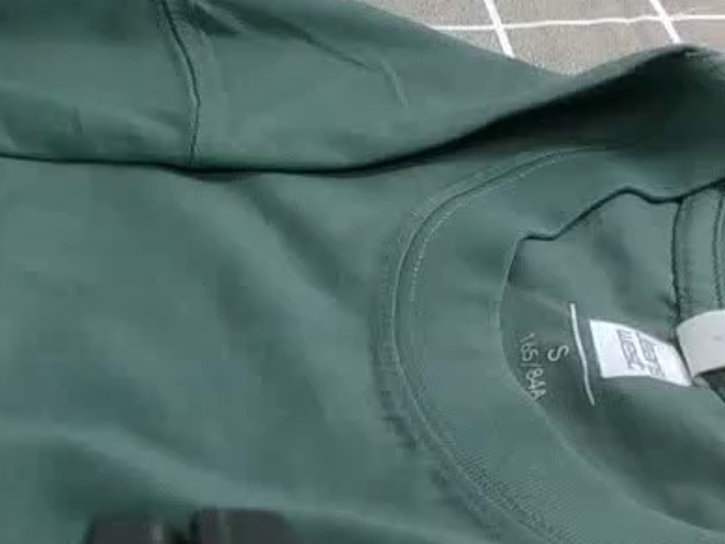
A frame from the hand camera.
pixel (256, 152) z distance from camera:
17.2in
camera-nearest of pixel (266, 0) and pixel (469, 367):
pixel (469, 367)
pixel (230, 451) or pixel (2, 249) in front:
pixel (230, 451)
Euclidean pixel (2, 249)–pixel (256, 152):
2.9in
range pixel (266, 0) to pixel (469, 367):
6.1in
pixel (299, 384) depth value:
14.5in
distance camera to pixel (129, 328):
15.0in
